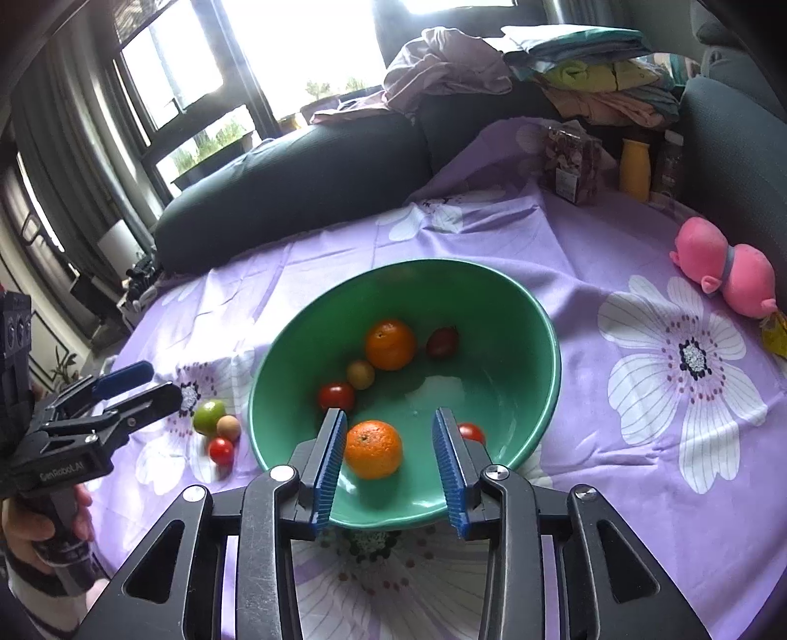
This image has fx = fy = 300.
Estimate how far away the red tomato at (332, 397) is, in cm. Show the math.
True span ≈ 3.0 cm
Edge pixels: (318, 397), (354, 397)
Span in pixels = 354 − 318 = 36 px
Distance = focal length × true span ÷ span in pixels = 300 × 3.0 ÷ 36 = 25.0 cm
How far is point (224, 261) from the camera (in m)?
0.609
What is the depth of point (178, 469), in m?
0.254
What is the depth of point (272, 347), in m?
0.220
